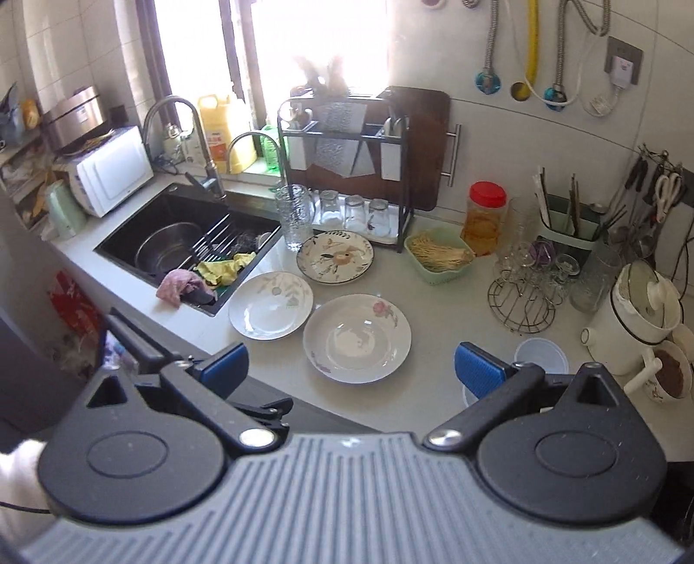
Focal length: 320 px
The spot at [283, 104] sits 62.8cm from the camera.
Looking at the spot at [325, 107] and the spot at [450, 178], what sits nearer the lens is the spot at [325, 107].
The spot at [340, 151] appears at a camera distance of 67.2cm.
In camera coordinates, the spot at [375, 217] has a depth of 81.4cm.
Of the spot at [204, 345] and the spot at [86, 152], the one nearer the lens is the spot at [204, 345].
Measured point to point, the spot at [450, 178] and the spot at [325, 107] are 33.0cm apart.
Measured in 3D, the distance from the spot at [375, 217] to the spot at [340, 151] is 20.9cm.
